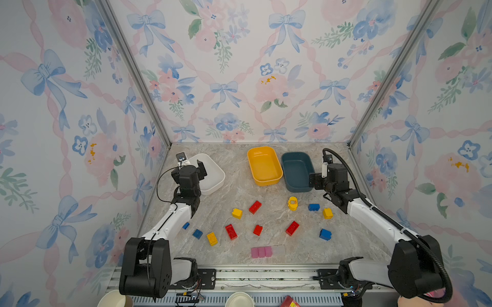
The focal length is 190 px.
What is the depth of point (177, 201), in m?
0.629
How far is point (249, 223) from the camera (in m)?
0.905
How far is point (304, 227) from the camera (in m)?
0.895
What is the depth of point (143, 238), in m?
0.456
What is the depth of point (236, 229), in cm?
88.6
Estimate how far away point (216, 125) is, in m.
1.159
